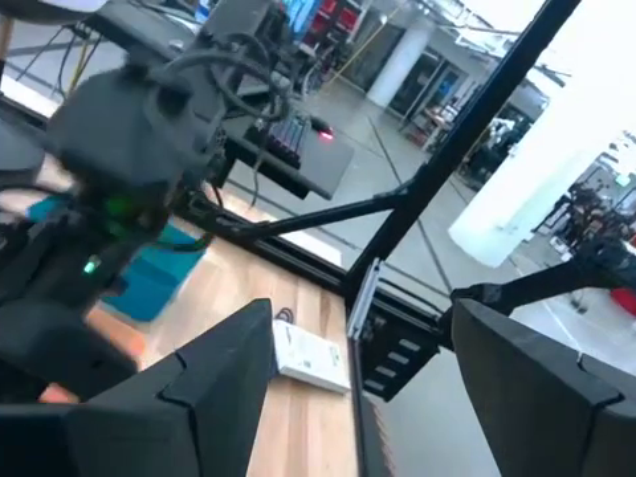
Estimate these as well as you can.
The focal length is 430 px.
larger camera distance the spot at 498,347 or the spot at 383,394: The spot at 383,394.
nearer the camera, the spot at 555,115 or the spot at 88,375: The spot at 88,375.
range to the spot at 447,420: 2.124 metres.
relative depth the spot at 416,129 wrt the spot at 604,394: 5.469 metres.
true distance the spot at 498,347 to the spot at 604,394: 0.023 metres.
